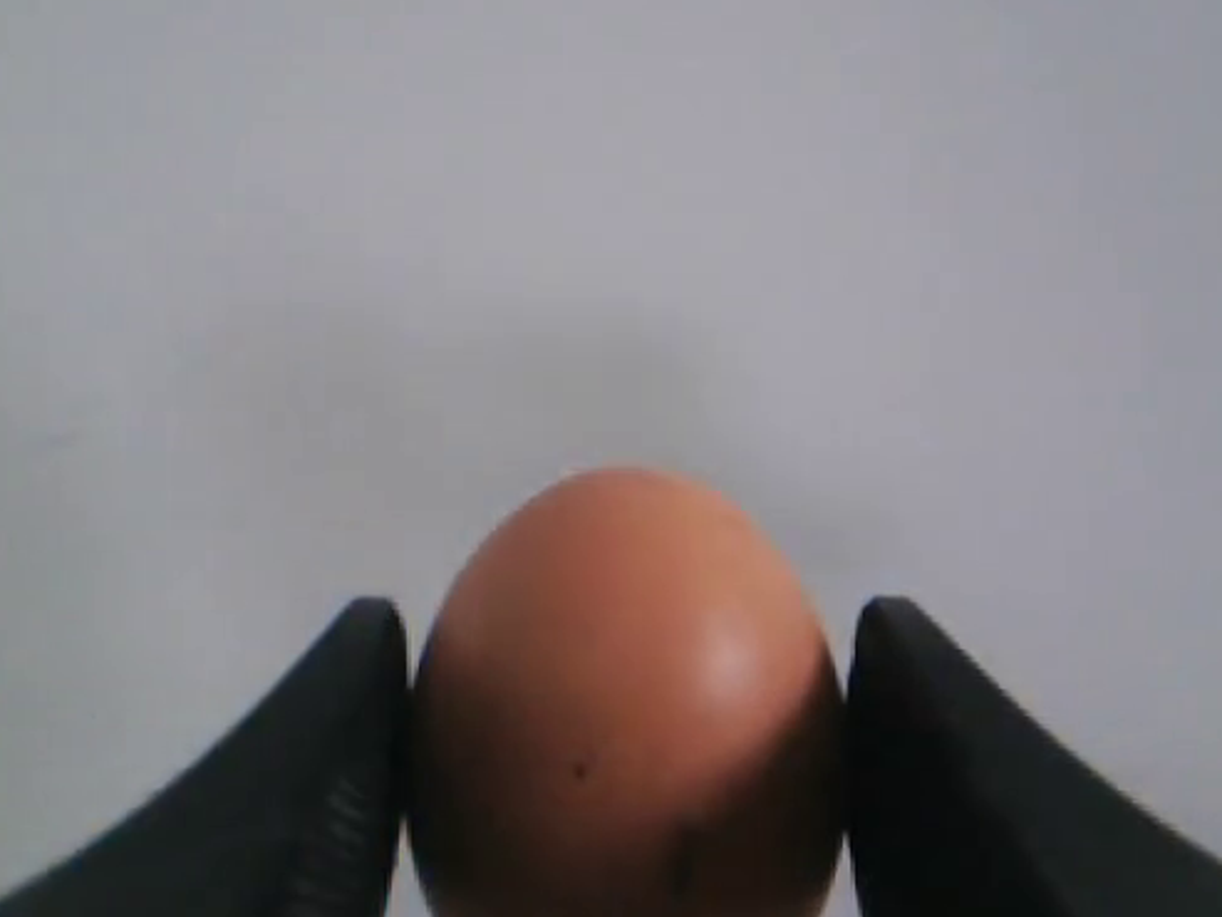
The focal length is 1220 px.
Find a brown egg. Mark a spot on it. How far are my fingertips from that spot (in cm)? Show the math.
Where the fingertips would meet: at (632, 684), depth ≈ 12.0 cm
Brown egg: at (628, 715), depth ≈ 9.7 cm
Ahead = object depth − fingertip depth = 9.7 − 12.0 = -2.3 cm
Right of the fingertips ≈ 0.0 cm
Down from the fingertips ≈ -0.4 cm
Total distance = √(ahead² + right² + down²) = √((-2.3)² + 0.0² + (-0.4)²) = 2.3 cm
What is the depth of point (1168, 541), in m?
0.373
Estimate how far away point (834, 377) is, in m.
0.400
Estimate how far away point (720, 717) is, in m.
0.098
